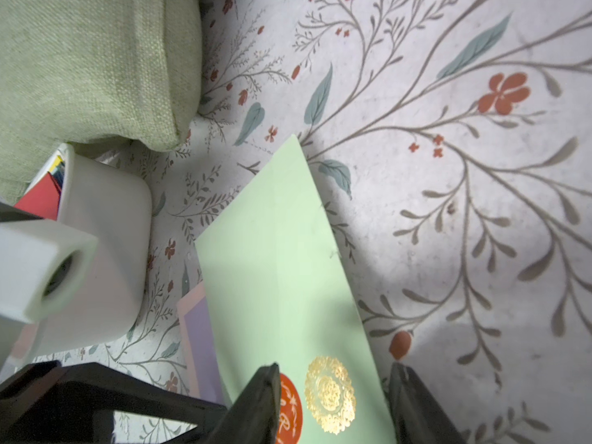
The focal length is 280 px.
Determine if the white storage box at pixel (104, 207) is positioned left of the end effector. Yes
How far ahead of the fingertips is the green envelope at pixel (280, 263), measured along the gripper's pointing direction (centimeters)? ~5.4 cm
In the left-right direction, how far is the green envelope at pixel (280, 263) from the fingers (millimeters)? Left 28 mm
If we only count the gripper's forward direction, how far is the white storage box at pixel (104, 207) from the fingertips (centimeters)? ~14.1 cm
